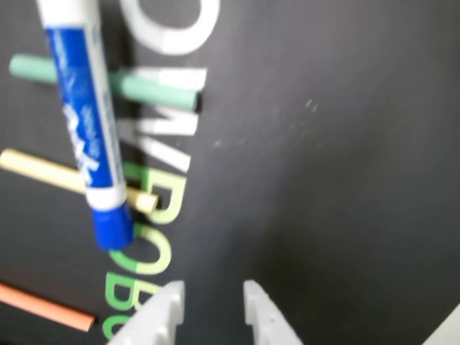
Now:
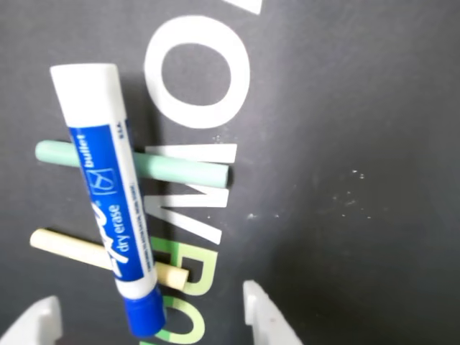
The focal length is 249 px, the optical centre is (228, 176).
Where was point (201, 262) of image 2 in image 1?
[170, 189]
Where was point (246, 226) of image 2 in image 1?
[213, 153]
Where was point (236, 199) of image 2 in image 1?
[204, 126]
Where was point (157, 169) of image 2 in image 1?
[129, 87]
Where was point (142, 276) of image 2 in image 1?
[112, 185]
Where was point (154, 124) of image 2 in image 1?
[128, 44]
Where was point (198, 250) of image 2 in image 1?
[167, 176]
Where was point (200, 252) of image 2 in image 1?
[170, 178]
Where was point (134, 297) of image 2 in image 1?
[103, 208]
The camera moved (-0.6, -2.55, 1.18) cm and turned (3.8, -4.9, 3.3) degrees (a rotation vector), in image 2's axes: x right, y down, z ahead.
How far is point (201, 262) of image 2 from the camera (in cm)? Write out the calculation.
In image 1: (170, 189)
Lens distortion: small
Corrected for the turn = (170, 189) rotated by (-3.8, 4.9, -3.3) degrees = (193, 208)
Parallax in y = 208 - 262 = -54 px
Pixels from centre = 208 - 176 = 32 px
Depth = (focal length * move down - pixels from centre * move ahead) / parallax = (249 * (-2.55) - 32 * 1.18) / (-54) = (-634.95 - 37.76) / (-54) = -672.71 / (-54) = 12.5 cm
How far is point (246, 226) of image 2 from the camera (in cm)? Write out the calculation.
In image 1: (213, 153)
Lens distortion: small
Corrected for the turn = (213, 153) rotated by (-3.8, 4.9, -3.3) degrees = (234, 170)
Parallax in y = 170 - 226 = -56 px
Pixels from centre = 170 - 176 = -6 px
Depth = (focal length * move down - pixels from centre * move ahead) / parallax = (249 * (-2.55) - (-6) * 1.18) / (-56) = (-634.95 - (-7.08)) / (-56) = -627.87 / (-56) = 11.2 cm
